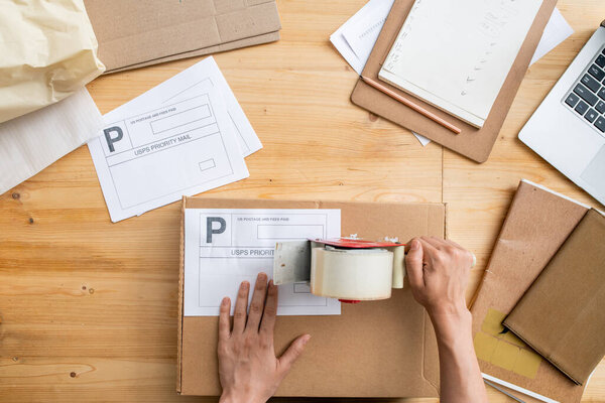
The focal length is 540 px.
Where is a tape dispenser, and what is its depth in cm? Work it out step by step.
Location: (342, 267)
Edge pixels: (273, 262), (404, 272)
Size in pixels = √((404 - 273)² + (272 - 262)²) = 131 px
Physical size ≈ 15.8 cm
Depth = focal length · physical size / size in pixels = 540 · 15.8 / 131 = 65.1 cm
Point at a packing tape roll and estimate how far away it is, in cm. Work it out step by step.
Location: (352, 273)
Edge pixels: (311, 271), (392, 275)
Size in pixels = √((392 - 311)² + (275 - 271)²) = 81 px
Physical size ≈ 9.7 cm
Depth = focal length · physical size / size in pixels = 540 · 9.7 / 81 = 64.7 cm
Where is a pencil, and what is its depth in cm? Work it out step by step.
Location: (411, 105)
Edge pixels: (361, 77), (461, 131)
Size in pixels = √((461 - 361)² + (131 - 77)²) = 114 px
Physical size ≈ 17.9 cm
Depth = focal length · physical size / size in pixels = 540 · 17.9 / 114 = 84.8 cm
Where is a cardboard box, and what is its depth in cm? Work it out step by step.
Location: (342, 339)
Edge pixels: (178, 353), (418, 304)
Size in pixels = √((418 - 178)² + (353 - 304)²) = 245 px
Physical size ≈ 35.8 cm
Depth = focal length · physical size / size in pixels = 540 · 35.8 / 245 = 78.9 cm
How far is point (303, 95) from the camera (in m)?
0.87
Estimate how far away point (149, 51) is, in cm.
84.8
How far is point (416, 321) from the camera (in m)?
0.80
